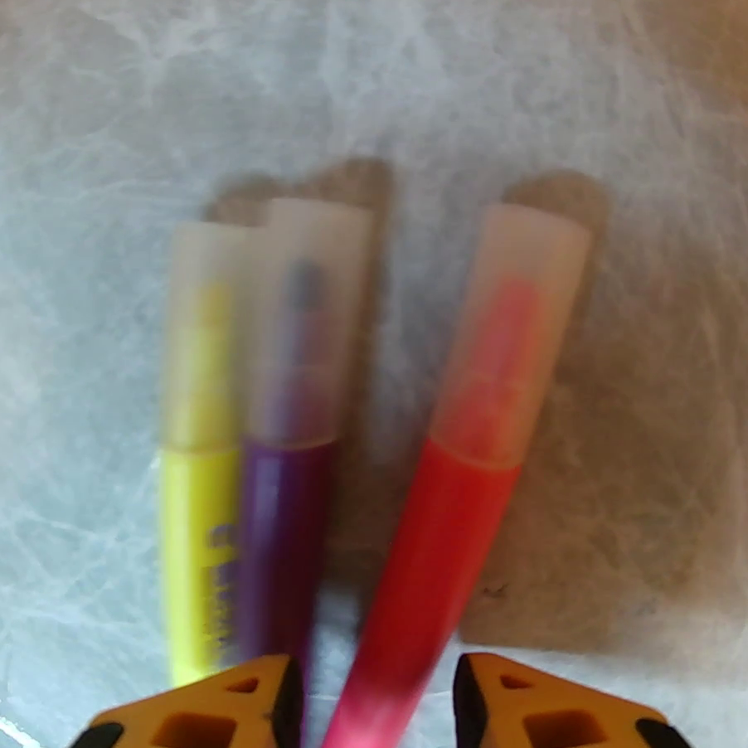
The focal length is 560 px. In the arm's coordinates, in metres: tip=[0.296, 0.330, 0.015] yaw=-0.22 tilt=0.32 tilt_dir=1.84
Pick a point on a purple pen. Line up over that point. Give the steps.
Purple pen: pixel (279, 542)
Spot straight below the gripper: (375, 663)
Gap right in the picture ~ -0.016 m
Gap up in the picture ~ 0.024 m
Picture right, in the arm's axes = (cos(yaw), sin(yaw)) = (cos(-0.22), sin(-0.22)) = (0.976, -0.218)
Picture up, in the arm's axes = (-sin(yaw), cos(yaw)) = (0.218, 0.976)
Move = gap right * picture right + gap up * picture up = -0.016 * (0.976, -0.218) + 0.024 * (0.218, 0.976) = (-0.010, 0.027) m
New position = tip + move = (0.296, 0.330) + (-0.010, 0.027) = (0.286, 0.357) m
Length of the move = sqrt((-0.010)**2 + 0.027**2) = 0.029 m
Already lined up (within 0.02 m)? 0.029 >= 0.02, so no
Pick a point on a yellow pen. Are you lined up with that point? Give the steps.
Yellow pen: pixel (196, 551)
Spot straight below the gripper: (375, 663)
Gap right in the picture ~ -0.030 m
Gap up in the picture ~ 0.021 m
Picture right, in the arm's axes = (cos(yaw), sin(yaw)) = (cos(-0.22), sin(-0.22)) = (0.976, -0.218)
Picture up, in the arm's axes = (-sin(yaw), cos(yaw)) = (0.218, 0.976)
Move = gap right * picture right + gap up * picture up = -0.030 * (0.976, -0.218) + 0.021 * (0.218, 0.976) = (-0.025, 0.027) m
New position = tip + move = (0.296, 0.330) + (-0.025, 0.027) = (0.271, 0.357) m
Length of the move = sqrt((-0.025)**2 + 0.027**2) = 0.037 m
Lined up (within 0.02 m)? 0.037 >= 0.02, so no
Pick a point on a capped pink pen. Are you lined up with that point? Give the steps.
Capped pink pen: pixel (458, 509)
Spot straight below the gripper: (375, 663)
Gap right in the picture ~ 0.013 m
Gap up in the picture ~ 0.033 m
Picture right, in the arm's axes = (cos(yaw), sin(yaw)) = (cos(-0.22), sin(-0.22)) = (0.976, -0.218)
Picture up, in the arm's axes = (-sin(yaw), cos(yaw)) = (0.218, 0.976)
Move = gap right * picture right + gap up * picture up = 0.013 * (0.976, -0.218) + 0.033 * (0.218, 0.976) = (0.020, 0.029) m
New position = tip + move = (0.296, 0.330) + (0.020, 0.029) = (0.316, 0.359) m
Length of the move = sqrt(0.020**2 + 0.029**2) = 0.035 m
Lined up (within 0.02 m)? 0.035 >= 0.02, so no
